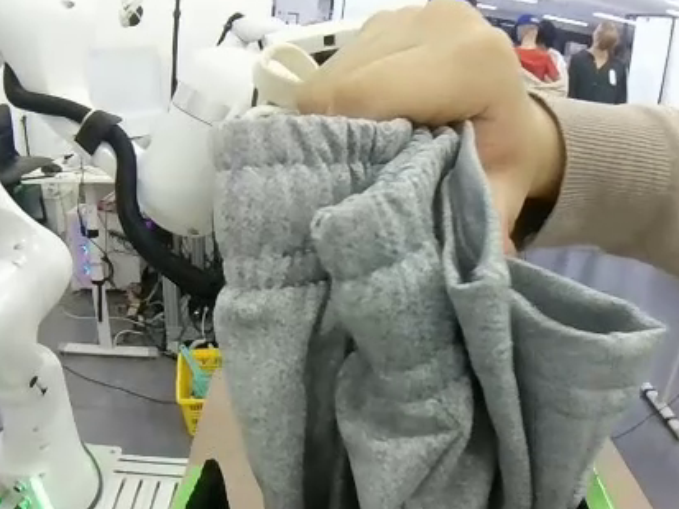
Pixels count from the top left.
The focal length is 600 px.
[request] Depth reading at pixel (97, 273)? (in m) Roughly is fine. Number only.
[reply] 2.3
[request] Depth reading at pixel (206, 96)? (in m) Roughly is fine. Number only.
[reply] 0.5
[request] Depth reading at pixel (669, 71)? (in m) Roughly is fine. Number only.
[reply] 5.0
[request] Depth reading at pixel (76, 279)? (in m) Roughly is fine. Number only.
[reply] 2.9
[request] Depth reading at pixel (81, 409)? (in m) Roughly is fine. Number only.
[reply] 2.1
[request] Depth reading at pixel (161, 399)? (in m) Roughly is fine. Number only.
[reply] 2.2
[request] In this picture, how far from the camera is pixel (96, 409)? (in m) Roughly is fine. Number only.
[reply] 2.1
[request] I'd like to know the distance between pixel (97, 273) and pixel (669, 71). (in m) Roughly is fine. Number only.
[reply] 5.3
